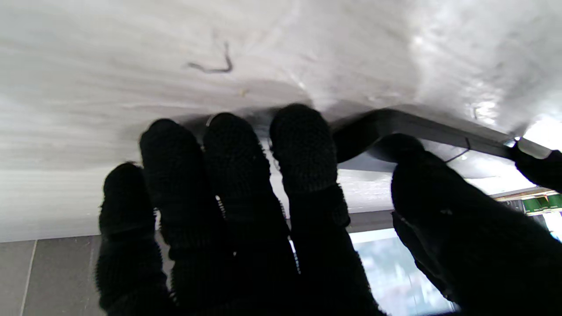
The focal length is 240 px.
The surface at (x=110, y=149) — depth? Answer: 8.4 cm.
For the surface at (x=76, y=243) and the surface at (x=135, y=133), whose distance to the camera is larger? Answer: The surface at (x=76, y=243).
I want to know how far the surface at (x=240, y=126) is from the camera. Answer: 6.3 cm.
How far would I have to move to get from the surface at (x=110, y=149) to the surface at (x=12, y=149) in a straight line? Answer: 2.8 cm.
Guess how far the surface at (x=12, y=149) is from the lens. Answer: 7.5 cm.
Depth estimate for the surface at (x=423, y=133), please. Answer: 8.0 cm.
